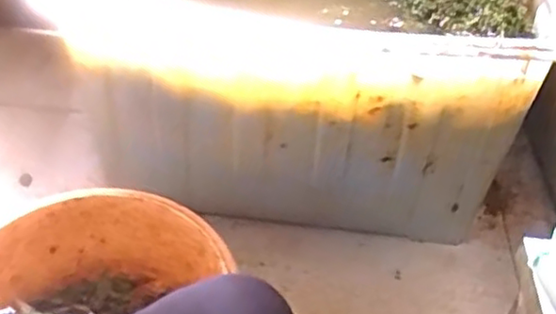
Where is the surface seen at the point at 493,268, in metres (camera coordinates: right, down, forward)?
(0.373, 0.191, 1.166)

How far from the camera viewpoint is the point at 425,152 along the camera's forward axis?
95.7cm

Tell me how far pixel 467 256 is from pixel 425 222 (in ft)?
0.368

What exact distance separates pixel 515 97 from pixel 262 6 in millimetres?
411

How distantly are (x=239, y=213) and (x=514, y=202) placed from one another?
1.846 feet

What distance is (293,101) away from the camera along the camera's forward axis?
91.6cm

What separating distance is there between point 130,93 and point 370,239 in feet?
1.645

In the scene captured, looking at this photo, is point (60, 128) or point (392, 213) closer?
point (392, 213)

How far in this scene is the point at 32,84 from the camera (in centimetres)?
149.7

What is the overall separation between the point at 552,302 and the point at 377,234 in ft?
2.162

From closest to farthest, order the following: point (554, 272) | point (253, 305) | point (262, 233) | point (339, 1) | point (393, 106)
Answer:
point (253, 305) → point (554, 272) → point (393, 106) → point (339, 1) → point (262, 233)

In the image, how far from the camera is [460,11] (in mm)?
1004

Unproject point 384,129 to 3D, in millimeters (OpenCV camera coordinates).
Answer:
(150, -39, 938)

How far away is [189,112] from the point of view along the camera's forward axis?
3.100 feet

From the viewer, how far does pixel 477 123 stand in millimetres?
930

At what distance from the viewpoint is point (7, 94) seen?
1.476 meters

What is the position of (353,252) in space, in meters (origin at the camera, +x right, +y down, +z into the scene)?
(0.133, 0.167, 1.189)

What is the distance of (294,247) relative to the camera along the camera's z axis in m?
1.187

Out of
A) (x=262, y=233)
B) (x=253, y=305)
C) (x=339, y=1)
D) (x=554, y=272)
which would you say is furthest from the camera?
(x=262, y=233)

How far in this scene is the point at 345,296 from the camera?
3.709 feet

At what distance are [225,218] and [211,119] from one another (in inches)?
11.91

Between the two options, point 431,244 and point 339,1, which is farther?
point 431,244
